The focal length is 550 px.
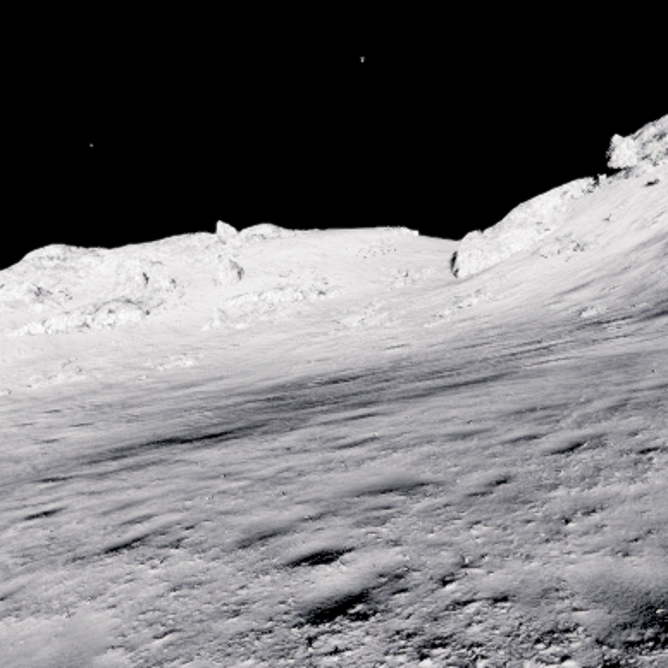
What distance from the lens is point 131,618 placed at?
4.83 meters

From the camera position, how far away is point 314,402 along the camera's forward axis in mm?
17940

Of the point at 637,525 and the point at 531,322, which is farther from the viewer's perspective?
the point at 531,322

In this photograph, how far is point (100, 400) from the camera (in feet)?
105

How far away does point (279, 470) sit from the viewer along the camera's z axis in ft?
30.2

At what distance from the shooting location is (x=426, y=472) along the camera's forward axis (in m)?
7.17

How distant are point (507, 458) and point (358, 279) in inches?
1821

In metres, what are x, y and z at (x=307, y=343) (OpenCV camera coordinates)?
(-1.79, 0.83, 39.42)

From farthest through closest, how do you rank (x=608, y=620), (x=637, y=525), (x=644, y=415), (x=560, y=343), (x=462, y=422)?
1. (x=560, y=343)
2. (x=462, y=422)
3. (x=644, y=415)
4. (x=637, y=525)
5. (x=608, y=620)

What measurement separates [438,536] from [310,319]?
4048 centimetres

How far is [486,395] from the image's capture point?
41.0ft

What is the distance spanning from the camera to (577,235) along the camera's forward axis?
4369 cm

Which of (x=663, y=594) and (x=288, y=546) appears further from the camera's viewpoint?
(x=288, y=546)

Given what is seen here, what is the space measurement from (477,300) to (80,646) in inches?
1450

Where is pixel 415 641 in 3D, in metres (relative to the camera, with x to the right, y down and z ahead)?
(0.53, 1.98, 3.34)

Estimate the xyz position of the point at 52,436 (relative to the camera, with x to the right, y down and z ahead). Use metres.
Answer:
(-11.12, 4.17, 22.24)

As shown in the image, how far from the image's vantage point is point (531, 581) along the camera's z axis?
369cm

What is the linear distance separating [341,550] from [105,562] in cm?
327

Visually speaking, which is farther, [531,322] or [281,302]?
[281,302]

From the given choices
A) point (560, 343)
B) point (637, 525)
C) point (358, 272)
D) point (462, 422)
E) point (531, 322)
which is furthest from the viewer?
point (358, 272)

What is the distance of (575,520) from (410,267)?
50456mm

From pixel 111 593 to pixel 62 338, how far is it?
47580 millimetres

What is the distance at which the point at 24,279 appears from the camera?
6161 cm
